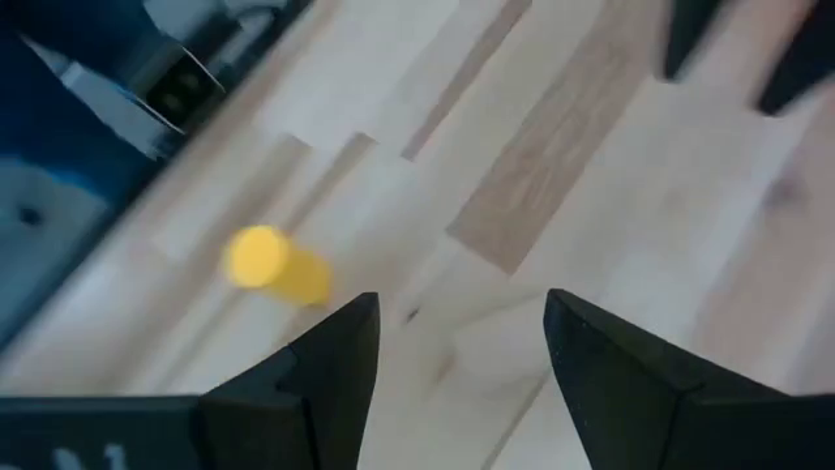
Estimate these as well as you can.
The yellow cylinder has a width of 2.7 centimetres.
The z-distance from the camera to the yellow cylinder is 19.0 centimetres.
